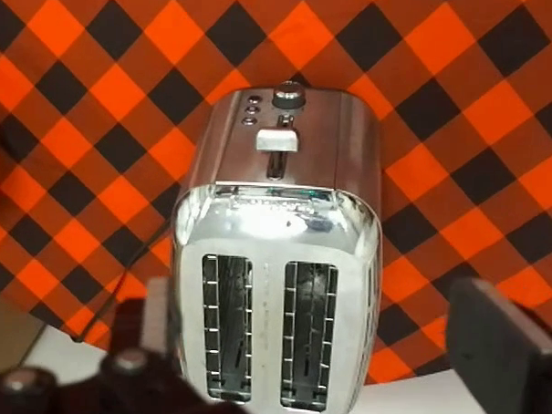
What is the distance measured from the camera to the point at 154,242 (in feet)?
2.287

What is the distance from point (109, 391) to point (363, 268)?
1.156 ft

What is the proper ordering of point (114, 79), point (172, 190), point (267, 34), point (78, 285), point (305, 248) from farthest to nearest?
point (78, 285), point (172, 190), point (114, 79), point (267, 34), point (305, 248)

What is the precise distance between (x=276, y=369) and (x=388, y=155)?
0.719 feet

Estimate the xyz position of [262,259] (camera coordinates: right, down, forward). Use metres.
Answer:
(-0.010, 0.036, 0.458)

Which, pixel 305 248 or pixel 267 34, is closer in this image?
pixel 305 248

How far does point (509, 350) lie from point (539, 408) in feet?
0.041

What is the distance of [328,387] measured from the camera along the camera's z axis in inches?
20.23

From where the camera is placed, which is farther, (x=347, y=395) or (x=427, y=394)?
(x=427, y=394)

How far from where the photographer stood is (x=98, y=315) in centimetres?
76.0

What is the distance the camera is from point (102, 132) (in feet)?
2.105

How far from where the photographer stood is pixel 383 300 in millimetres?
690

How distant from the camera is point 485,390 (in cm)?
15.0

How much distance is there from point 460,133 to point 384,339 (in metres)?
0.236

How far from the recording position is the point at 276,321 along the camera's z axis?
0.490 metres

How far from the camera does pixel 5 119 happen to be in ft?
2.124

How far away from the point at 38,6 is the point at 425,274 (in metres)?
0.439

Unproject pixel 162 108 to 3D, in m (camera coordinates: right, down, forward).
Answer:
(-0.106, -0.093, 0.622)

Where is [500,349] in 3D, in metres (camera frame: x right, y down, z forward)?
(0.046, 0.030, 0.144)

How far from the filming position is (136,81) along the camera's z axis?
612 millimetres

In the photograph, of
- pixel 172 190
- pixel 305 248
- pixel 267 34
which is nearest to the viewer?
pixel 305 248

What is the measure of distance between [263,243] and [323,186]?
0.055 metres

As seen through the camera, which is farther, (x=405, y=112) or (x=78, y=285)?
(x=78, y=285)
